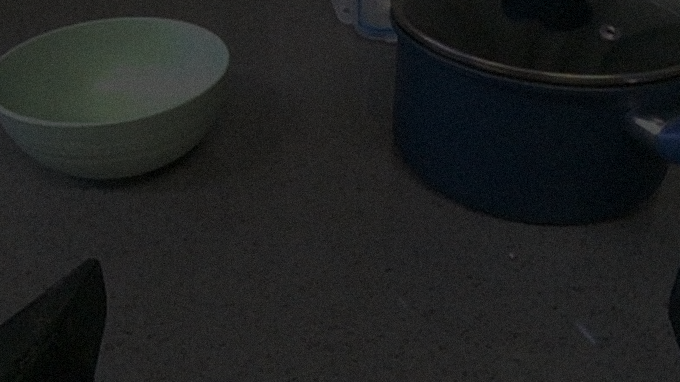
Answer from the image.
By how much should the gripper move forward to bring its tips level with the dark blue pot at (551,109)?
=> ~7.7 inches
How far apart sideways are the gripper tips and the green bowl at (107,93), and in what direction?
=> 5.7 inches to the left
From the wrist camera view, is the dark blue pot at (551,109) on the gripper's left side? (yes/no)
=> no
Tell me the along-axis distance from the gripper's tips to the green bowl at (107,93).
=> ~12.4 inches
